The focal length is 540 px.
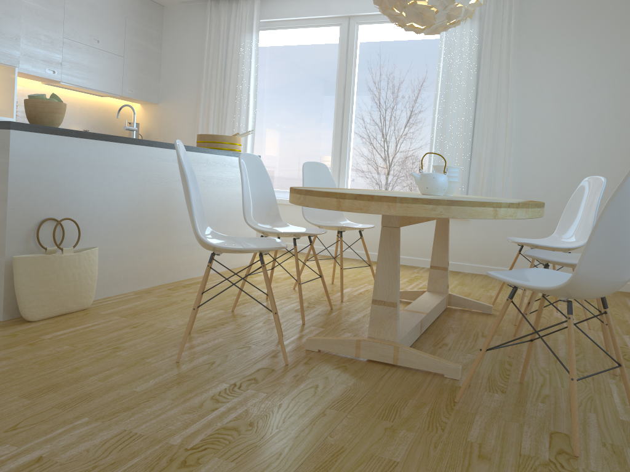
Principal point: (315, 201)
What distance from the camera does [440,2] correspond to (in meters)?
2.70

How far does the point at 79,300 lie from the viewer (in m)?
2.83

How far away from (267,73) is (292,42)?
43cm

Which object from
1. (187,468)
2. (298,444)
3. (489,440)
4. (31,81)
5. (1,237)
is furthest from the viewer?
(31,81)

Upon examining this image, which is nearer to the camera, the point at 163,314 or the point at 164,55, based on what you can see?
the point at 163,314

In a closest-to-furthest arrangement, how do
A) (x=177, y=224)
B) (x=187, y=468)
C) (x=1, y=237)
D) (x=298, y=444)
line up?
(x=187, y=468)
(x=298, y=444)
(x=1, y=237)
(x=177, y=224)

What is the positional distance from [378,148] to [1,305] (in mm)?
3747

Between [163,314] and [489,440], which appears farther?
[163,314]

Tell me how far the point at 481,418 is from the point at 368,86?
4159mm

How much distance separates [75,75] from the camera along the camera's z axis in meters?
5.33

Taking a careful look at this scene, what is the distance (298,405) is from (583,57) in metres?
4.15

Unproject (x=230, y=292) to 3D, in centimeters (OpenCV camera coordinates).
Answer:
(-55, 59, 354)

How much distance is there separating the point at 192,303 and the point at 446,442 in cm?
190

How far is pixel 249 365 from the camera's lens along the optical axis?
2.19 meters

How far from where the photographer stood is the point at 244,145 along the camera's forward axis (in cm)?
594

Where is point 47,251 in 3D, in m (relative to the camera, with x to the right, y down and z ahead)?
(-1.36, 0.25, 2.76)

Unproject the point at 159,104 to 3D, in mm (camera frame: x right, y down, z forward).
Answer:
(-1842, -1150, 6457)

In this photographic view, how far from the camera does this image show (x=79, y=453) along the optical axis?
1.44m

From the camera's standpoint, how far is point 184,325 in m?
2.71

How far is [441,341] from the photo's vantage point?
272cm

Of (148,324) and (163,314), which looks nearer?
(148,324)

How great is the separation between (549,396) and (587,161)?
315 centimetres

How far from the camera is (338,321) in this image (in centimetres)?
299
